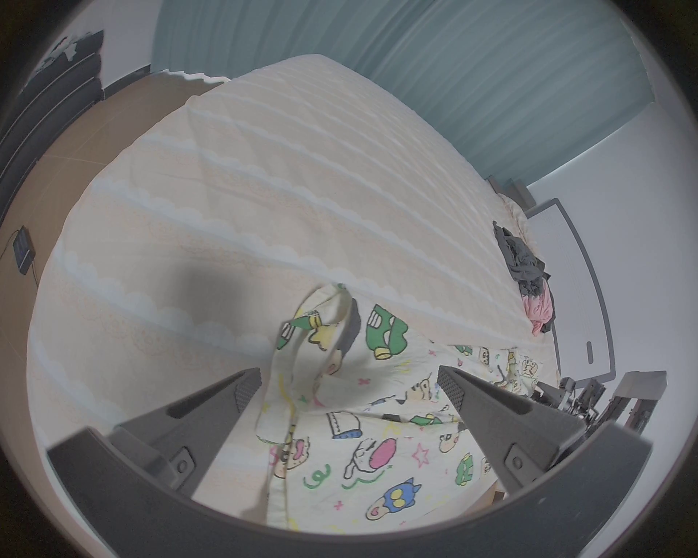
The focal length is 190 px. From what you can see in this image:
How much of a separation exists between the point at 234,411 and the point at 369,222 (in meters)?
0.21

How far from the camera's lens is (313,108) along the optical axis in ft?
0.88

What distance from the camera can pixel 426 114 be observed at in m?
0.98

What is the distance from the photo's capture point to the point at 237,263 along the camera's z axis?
131 mm

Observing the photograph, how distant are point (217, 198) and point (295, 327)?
13.1cm

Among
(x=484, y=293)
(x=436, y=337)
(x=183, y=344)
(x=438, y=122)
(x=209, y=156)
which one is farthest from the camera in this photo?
(x=438, y=122)

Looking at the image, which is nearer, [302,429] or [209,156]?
[302,429]

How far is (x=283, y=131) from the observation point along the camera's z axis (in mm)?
207

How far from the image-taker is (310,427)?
0.10m

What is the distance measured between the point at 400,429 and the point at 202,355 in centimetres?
15.9

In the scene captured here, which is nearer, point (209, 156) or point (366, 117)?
point (209, 156)

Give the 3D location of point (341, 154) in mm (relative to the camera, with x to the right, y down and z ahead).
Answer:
(-9, -184, 246)

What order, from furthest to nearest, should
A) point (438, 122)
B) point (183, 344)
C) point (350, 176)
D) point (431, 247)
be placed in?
1. point (438, 122)
2. point (431, 247)
3. point (350, 176)
4. point (183, 344)

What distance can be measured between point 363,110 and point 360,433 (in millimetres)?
594

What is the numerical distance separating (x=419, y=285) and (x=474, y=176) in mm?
1029

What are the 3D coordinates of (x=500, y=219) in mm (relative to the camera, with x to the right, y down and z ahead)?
(764, -296, 759)

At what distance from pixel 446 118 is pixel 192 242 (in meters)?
1.61

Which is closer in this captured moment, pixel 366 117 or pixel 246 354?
pixel 246 354

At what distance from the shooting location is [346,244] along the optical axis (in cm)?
19.0

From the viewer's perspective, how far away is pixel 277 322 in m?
0.13

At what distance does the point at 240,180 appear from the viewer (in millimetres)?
154

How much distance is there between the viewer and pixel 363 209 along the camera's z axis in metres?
0.22

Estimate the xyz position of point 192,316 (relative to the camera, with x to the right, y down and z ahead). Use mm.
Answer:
(-104, 25, 103)
